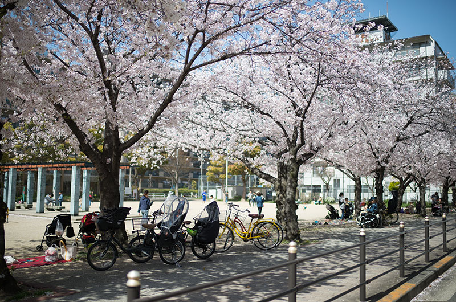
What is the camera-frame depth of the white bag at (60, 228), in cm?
944.5
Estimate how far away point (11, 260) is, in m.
7.859
